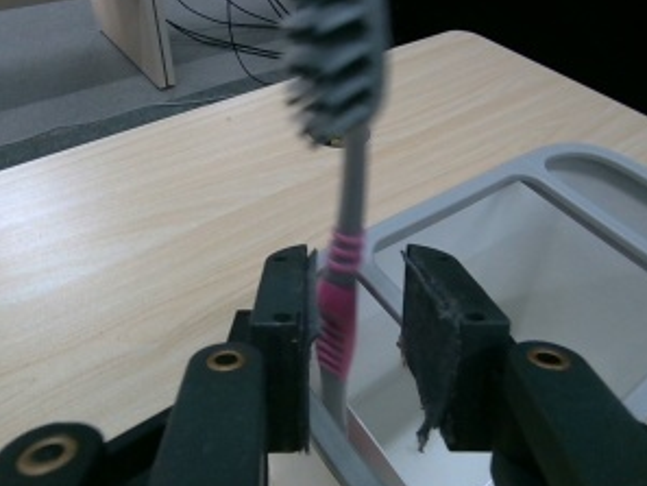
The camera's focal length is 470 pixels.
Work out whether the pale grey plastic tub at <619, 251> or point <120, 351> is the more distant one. point <120, 351>
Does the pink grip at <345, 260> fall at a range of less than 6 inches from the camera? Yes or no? yes
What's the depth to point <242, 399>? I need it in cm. 6.1 centimetres
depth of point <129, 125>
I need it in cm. 142.0 centimetres
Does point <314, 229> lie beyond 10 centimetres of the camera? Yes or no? yes
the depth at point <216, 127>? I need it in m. 0.358 metres
